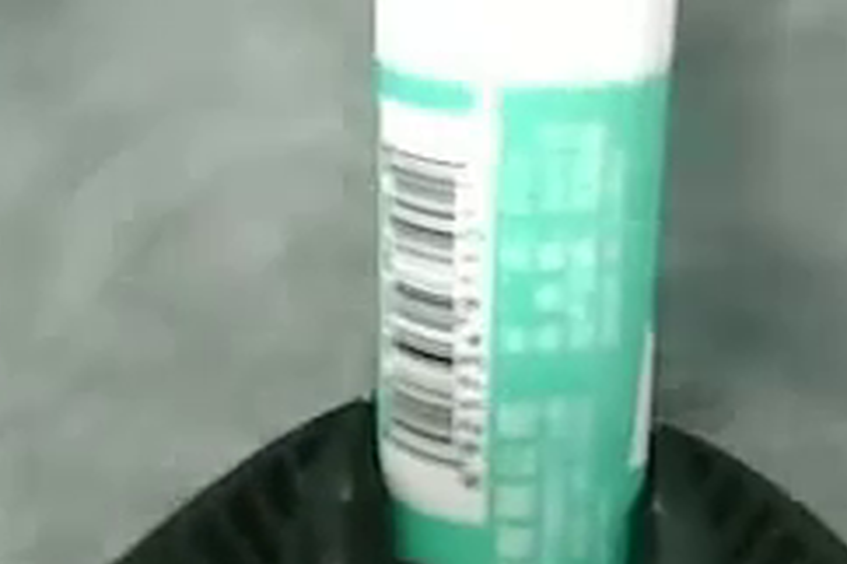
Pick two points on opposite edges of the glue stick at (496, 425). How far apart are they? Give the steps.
True size ~ 2.0 cm
Edges: (381, 425), (650, 426)
Size in pixels = sqrt((650 - 381)**2 + (426 - 425)**2) = 269 px
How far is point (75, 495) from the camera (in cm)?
13.4
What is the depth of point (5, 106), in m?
0.12
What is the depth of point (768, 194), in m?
0.13
